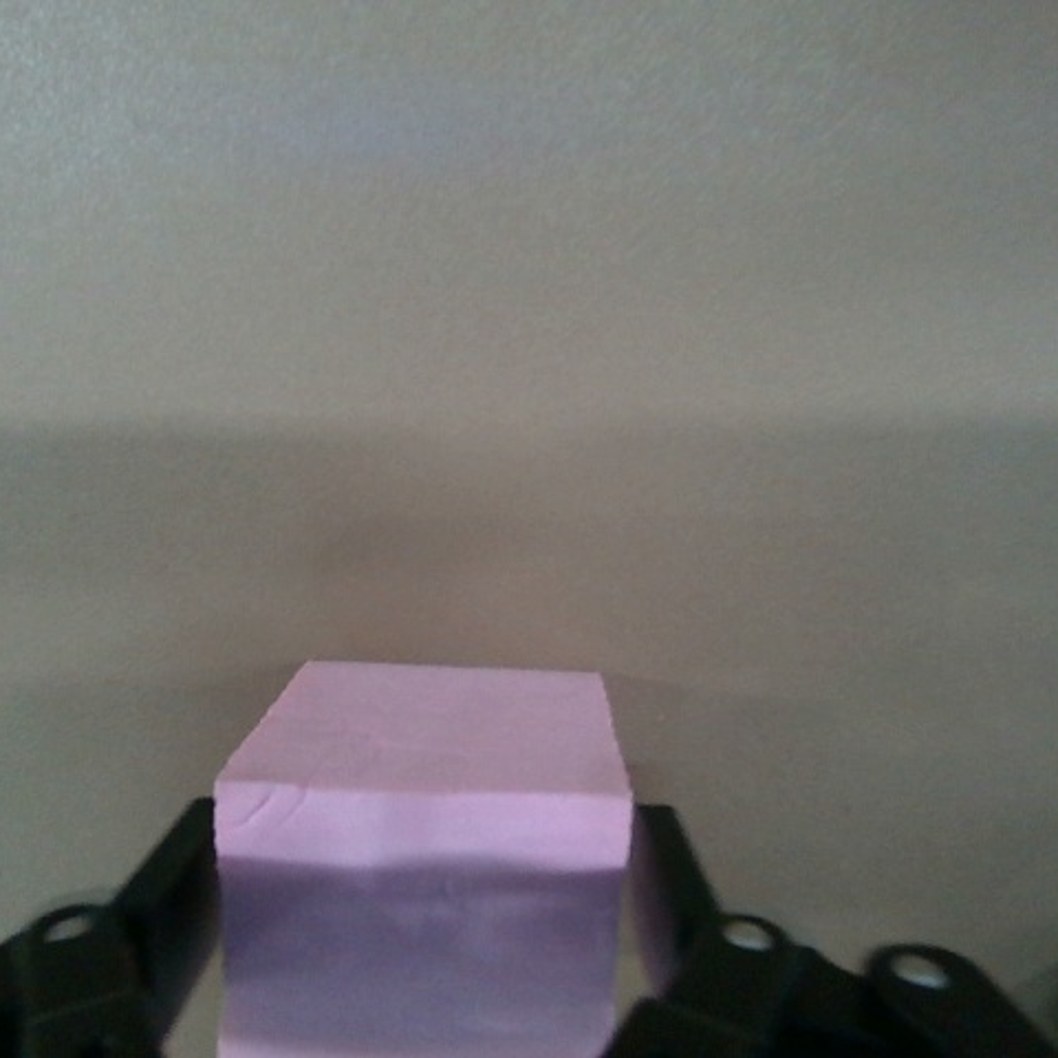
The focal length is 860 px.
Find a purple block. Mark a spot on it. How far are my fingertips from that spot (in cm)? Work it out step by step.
Where the fingertips would meet: pixel (433, 861), depth ≈ 16.4 cm
Purple block: pixel (424, 825), depth ≈ 12.4 cm
Forward = object depth − fingertip depth = 12.4 − 16.4 = -4.0 cm
Right of the fingertips ≈ 0.1 cm
Down from the fingertips ≈ -2.1 cm
Straight-line distance = √(forward² + right² + down²) = √((-4.0)² + 0.1² + (-2.1)²) = 4.5 cm
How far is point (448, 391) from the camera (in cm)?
15.8
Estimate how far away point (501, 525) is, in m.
0.167
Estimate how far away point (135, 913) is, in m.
0.118
